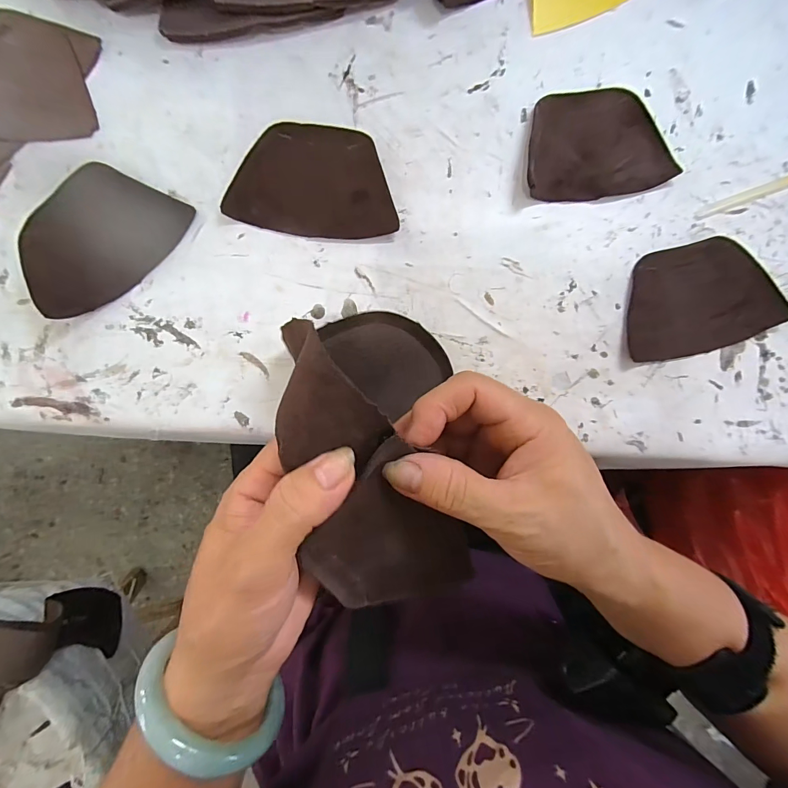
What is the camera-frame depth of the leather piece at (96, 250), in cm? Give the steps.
Edges: (159, 191), (39, 312)
Physical span parallel to the image plane ~ 10.8 cm
Span in the image = sqrt((159 - 39)**2 + (312 - 191)**2) = 170 px
Focal length ~ 390 px
Depth = focal length * physical span / span in the image = 390 * 10.8 / 170 = 24.8 cm
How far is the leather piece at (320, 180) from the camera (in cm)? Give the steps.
Edges: (220, 202), (399, 217)
Physical span parallel to the image plane ~ 11.9 cm
Span in the image = sqrt((399 - 220)**2 + (217 - 202)**2) = 180 px
Depth = focal length * physical span / span in the image = 390 * 11.9 / 180 = 25.8 cm
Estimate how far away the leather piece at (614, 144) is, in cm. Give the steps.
Edges: (526, 170), (682, 170)
Physical span parallel to the image plane ~ 10.5 cm
Span in the image = 682 - 526 = 156 px
Depth = focal length * physical span / span in the image = 390 * 10.5 / 156 = 26.2 cm
